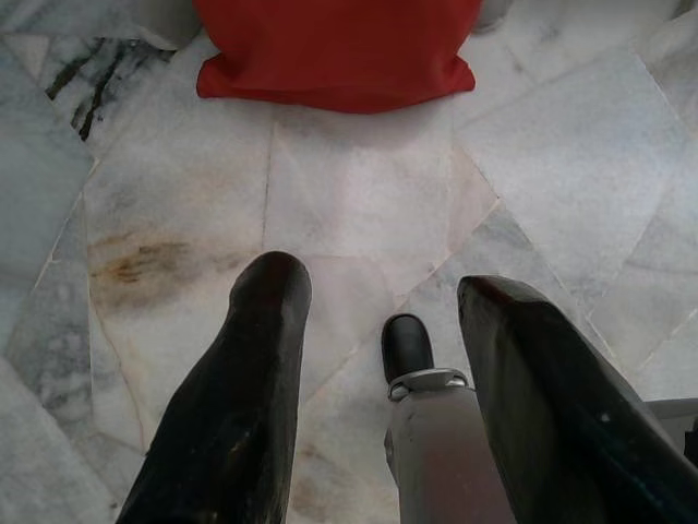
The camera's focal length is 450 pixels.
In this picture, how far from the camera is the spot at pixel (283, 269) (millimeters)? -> 91 mm
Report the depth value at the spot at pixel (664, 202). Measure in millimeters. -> 654 mm
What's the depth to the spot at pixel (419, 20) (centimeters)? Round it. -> 43 cm
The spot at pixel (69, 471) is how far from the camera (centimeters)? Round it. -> 66 cm
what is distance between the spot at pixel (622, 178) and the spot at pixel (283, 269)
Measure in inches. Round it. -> 28 in
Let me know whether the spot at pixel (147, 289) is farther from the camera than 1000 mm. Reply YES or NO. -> NO
